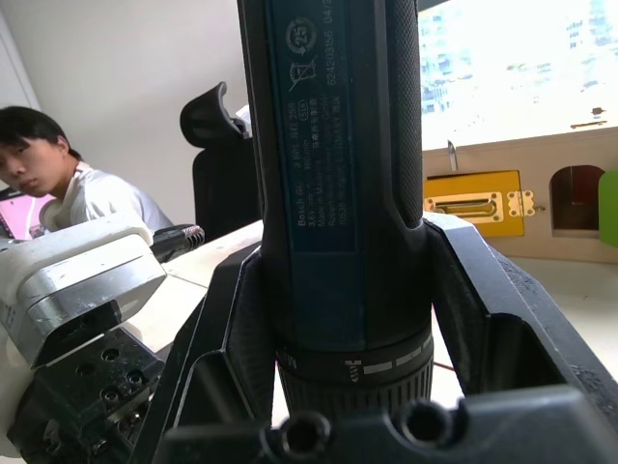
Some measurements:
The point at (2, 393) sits 0.13 m from the camera.
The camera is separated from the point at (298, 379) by 0.08 m.
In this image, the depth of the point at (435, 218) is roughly 0.08 m.
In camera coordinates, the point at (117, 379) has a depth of 0.13 m.
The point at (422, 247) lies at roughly 0.08 m from the camera.
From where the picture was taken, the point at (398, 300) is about 0.08 m away.
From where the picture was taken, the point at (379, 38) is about 0.06 m away.
